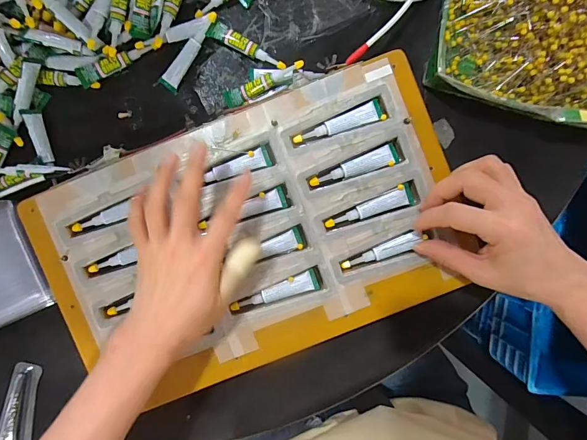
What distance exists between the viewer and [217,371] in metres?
0.339

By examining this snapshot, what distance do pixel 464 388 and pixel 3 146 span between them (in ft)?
2.006

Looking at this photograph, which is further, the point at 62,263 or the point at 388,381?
the point at 388,381

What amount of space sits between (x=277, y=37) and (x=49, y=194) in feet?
0.892

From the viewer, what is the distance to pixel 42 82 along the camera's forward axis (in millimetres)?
341

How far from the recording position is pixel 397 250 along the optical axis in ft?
1.112

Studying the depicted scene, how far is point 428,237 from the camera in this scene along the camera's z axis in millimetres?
343

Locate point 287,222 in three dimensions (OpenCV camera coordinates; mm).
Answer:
(-6, 2, 335)

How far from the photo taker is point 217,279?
281mm

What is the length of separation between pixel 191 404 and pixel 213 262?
0.655 feet

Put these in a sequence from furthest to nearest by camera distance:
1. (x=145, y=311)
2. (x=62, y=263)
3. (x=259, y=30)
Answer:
(x=259, y=30) → (x=62, y=263) → (x=145, y=311)

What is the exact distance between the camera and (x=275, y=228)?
1.097 feet

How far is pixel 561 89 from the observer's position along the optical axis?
365 millimetres

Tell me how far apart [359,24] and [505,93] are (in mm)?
162

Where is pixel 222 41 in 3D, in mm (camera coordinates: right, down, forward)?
(-71, -178, 351)

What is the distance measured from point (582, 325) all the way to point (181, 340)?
30.6 cm

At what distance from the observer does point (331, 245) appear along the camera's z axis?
1.102 feet

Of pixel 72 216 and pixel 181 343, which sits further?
pixel 72 216

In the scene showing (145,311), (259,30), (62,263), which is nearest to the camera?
(145,311)

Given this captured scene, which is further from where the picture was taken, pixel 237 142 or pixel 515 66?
pixel 515 66

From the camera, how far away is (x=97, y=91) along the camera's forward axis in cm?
35.2

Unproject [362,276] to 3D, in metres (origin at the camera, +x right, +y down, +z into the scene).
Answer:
(0.064, 0.053, 0.340)

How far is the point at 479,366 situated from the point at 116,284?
79.8 centimetres
